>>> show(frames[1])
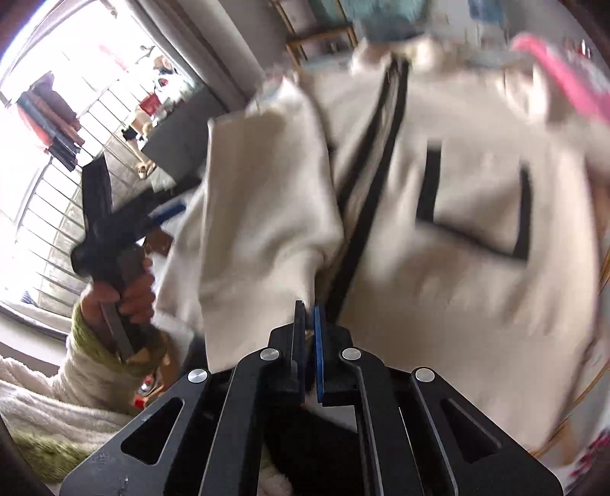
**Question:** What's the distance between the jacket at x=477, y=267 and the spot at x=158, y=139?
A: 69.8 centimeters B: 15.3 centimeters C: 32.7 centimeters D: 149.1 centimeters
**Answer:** D

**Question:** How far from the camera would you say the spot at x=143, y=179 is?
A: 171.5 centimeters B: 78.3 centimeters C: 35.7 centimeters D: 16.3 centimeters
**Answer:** A

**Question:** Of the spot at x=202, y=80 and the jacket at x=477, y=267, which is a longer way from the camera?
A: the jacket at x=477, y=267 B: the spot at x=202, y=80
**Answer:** B

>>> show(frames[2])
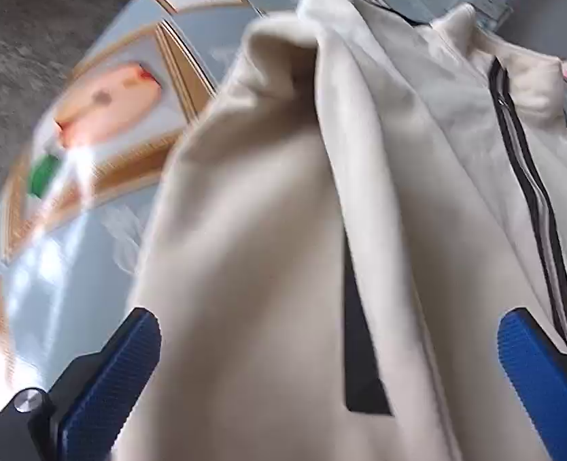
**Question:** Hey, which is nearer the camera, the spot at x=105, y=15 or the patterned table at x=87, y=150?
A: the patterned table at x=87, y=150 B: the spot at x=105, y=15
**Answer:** A

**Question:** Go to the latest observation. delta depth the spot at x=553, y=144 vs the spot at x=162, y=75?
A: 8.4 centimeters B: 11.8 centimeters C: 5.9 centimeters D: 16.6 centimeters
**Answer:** D

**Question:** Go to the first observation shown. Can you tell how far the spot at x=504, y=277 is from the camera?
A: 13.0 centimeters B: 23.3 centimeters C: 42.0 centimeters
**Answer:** A

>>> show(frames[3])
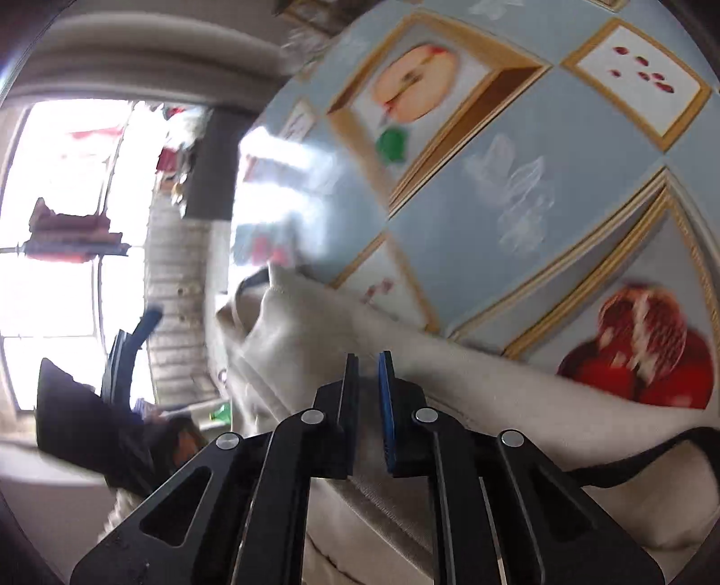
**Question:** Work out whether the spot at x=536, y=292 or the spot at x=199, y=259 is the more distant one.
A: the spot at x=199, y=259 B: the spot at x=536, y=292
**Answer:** A

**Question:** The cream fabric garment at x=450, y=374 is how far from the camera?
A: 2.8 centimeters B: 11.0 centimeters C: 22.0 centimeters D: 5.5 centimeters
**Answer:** B

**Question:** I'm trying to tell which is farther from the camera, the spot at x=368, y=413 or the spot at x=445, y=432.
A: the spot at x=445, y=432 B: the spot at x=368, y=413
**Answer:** B

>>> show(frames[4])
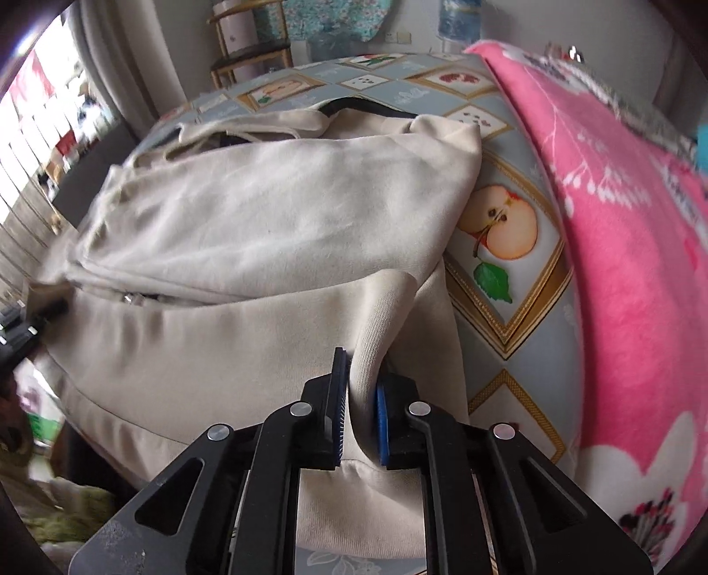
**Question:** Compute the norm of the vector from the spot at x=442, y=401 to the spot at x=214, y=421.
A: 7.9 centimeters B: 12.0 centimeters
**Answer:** B

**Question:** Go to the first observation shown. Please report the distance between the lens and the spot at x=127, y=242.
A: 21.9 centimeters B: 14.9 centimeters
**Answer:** B

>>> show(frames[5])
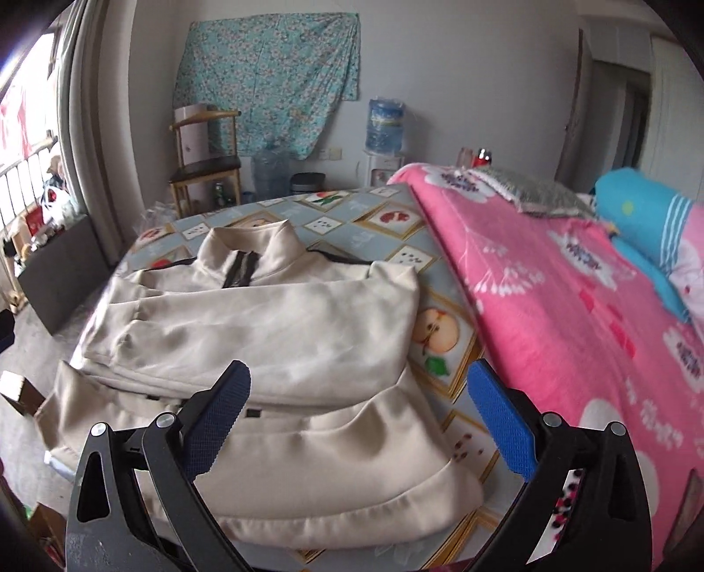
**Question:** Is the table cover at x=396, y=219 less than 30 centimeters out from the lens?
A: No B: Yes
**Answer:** A

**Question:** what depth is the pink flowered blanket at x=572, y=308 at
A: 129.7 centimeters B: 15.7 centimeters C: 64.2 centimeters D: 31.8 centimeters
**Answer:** D

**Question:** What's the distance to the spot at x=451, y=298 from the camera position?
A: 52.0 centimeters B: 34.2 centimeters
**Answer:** B

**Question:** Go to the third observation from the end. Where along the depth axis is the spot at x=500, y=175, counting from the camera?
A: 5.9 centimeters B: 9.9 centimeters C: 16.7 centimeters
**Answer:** B

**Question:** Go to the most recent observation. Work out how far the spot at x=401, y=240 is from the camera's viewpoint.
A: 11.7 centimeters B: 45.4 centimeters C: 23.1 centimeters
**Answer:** B

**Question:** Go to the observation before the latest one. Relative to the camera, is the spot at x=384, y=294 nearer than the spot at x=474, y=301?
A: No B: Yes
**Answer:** B

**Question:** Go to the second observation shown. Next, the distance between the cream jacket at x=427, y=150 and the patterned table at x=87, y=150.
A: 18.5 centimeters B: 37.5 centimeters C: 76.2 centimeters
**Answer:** A

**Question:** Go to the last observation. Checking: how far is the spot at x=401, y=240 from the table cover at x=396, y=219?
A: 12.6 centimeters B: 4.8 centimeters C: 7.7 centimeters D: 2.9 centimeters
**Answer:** C

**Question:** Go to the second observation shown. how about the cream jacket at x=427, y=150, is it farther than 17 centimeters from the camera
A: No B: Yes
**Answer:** B

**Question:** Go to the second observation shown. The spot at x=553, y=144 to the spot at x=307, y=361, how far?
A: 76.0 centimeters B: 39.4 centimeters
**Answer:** B

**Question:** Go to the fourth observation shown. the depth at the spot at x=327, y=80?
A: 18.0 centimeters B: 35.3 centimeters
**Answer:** B

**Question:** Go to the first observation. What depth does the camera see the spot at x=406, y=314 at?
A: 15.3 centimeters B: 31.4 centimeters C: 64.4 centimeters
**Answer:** A

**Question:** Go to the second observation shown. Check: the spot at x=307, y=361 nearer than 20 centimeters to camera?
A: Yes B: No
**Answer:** A

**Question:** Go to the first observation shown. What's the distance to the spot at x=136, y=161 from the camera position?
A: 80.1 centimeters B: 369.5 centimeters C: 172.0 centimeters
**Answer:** C

